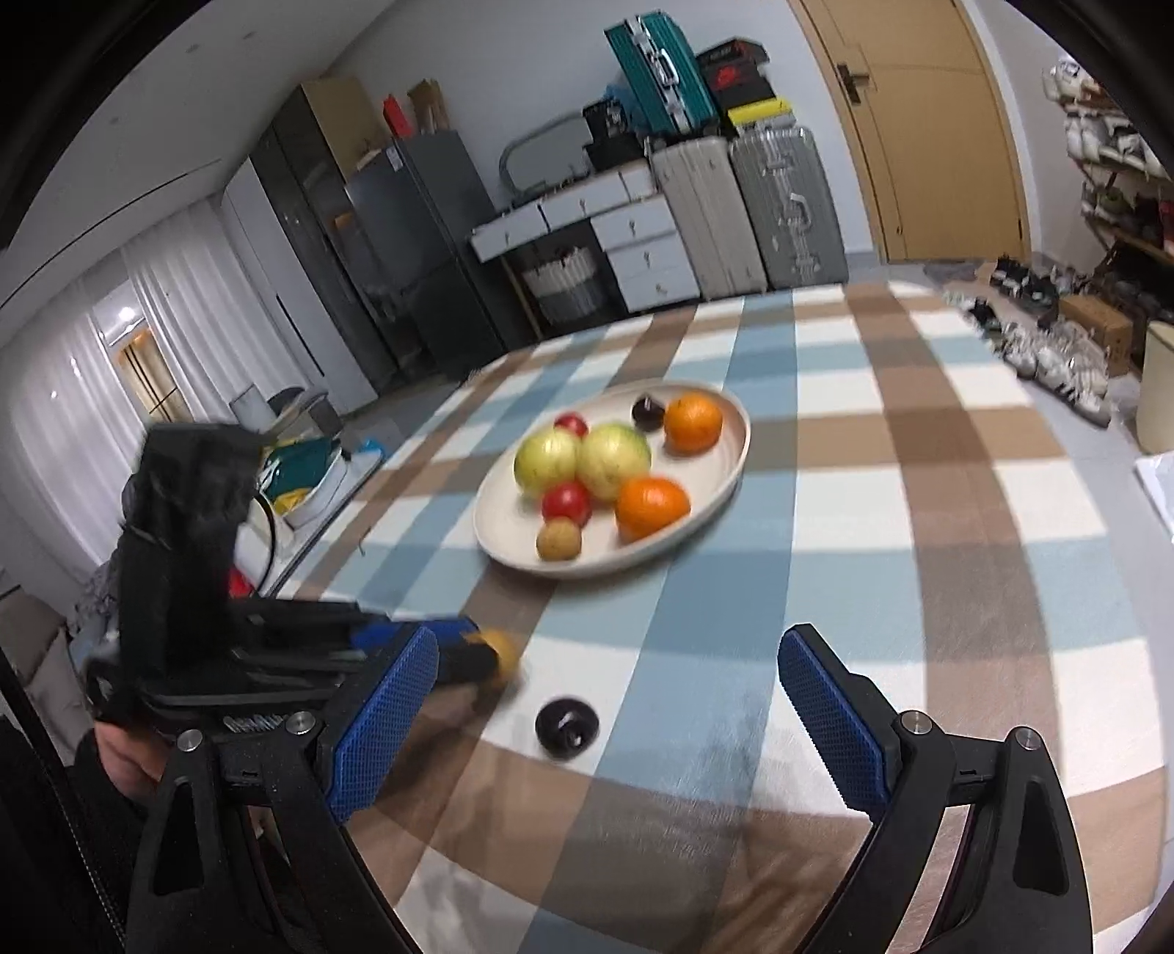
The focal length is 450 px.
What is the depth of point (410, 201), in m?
1.687
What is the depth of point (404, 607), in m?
0.299
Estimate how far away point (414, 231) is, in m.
1.815
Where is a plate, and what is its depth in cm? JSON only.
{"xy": [507, 521], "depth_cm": 31.9}
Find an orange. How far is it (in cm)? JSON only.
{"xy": [650, 505], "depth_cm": 23.2}
